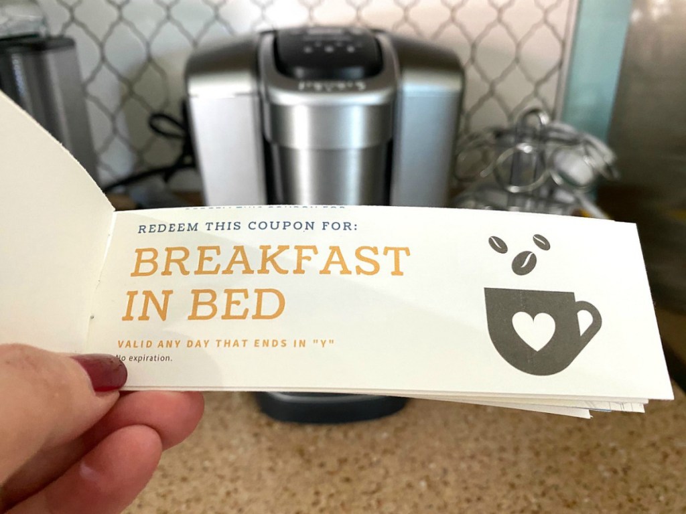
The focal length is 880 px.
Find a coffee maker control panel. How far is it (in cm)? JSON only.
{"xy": [327, 53], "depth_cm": 71.9}
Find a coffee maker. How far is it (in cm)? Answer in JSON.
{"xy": [325, 139], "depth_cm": 69.9}
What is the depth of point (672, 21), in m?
0.80
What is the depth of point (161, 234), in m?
0.56
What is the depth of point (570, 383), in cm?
51.9
